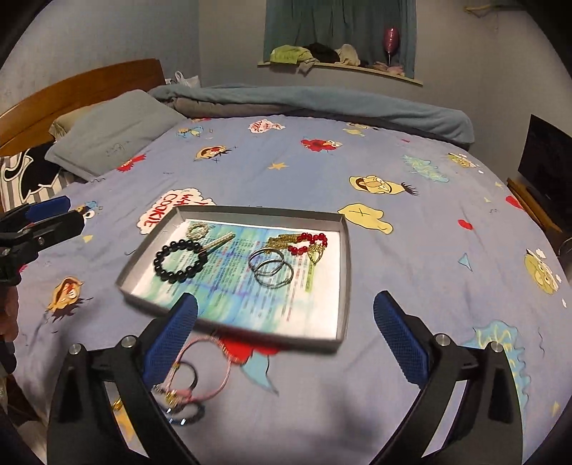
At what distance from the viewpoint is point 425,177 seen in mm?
486

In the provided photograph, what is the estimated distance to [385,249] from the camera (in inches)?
12.03

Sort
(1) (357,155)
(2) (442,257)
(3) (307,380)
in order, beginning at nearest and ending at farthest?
(3) (307,380) < (2) (442,257) < (1) (357,155)

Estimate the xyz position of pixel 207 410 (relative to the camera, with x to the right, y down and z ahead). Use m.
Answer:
(-0.071, 0.168, 0.150)

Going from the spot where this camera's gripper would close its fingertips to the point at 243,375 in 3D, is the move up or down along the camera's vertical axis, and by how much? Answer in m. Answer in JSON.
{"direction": "down", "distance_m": 0.103}

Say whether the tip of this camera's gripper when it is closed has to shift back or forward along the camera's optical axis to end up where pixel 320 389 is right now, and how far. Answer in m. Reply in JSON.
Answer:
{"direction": "forward", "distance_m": 0.038}

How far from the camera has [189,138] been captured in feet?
2.46

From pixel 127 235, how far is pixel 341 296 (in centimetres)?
39.1

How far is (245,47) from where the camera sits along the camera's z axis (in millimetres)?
1573

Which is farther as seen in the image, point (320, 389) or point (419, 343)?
point (320, 389)

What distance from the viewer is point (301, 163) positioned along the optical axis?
547 mm

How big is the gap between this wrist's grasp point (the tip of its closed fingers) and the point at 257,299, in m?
0.14

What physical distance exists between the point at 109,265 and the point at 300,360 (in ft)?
1.12

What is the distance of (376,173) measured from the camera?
0.50 metres

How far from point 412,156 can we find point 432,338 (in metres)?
0.71

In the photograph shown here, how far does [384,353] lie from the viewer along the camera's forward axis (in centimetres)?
18.9

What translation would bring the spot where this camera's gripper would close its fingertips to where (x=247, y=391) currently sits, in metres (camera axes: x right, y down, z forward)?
(-0.035, 0.114, 0.040)

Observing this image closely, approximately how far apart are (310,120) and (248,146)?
16.48 inches

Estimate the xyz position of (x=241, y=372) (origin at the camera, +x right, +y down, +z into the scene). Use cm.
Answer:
(-4.1, 13.7, 18.5)

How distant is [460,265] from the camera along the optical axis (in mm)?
265

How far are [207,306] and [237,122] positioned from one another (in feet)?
2.86

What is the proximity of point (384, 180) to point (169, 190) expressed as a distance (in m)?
0.51

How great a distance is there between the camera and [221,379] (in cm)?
17.8

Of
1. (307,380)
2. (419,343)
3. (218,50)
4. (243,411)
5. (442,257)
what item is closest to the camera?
(419,343)

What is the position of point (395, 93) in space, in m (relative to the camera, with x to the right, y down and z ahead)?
(1.086, -1.352, 1.596)

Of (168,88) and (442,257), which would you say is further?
(168,88)

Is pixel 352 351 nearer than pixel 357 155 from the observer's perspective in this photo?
Yes
